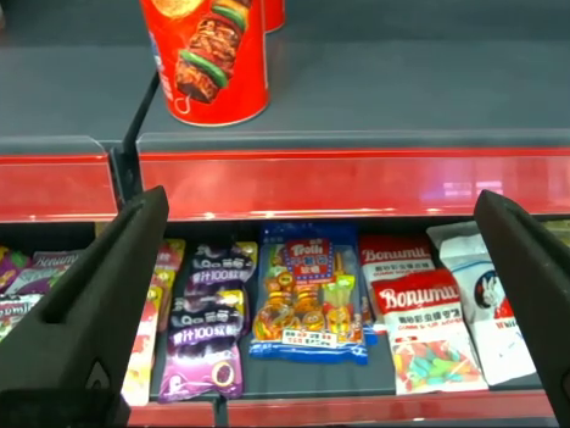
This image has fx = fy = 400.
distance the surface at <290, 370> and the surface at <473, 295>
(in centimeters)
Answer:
28.4 cm.
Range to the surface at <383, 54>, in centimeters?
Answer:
31.4 cm.
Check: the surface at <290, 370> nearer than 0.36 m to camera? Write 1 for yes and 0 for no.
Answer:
0
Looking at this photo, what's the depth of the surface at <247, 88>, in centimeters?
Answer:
23.5 cm.
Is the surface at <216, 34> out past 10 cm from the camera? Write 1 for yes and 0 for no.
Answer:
1
